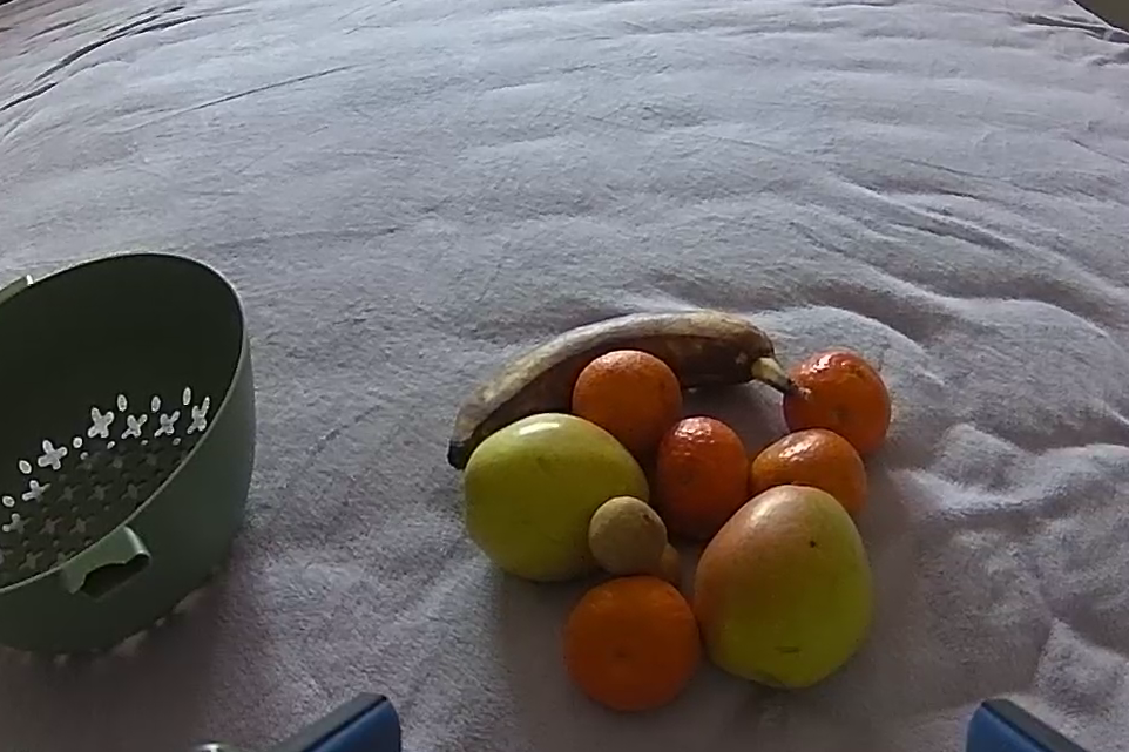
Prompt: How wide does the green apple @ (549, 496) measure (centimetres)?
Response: 5.0 cm

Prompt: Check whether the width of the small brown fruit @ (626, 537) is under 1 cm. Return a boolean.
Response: false

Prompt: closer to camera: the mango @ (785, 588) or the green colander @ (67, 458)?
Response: the mango

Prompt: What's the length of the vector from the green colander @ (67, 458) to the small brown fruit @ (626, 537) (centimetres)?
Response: 31.0 cm

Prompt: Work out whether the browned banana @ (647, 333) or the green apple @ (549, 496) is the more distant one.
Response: the browned banana

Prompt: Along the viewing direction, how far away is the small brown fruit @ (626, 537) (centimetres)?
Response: 30.3 cm

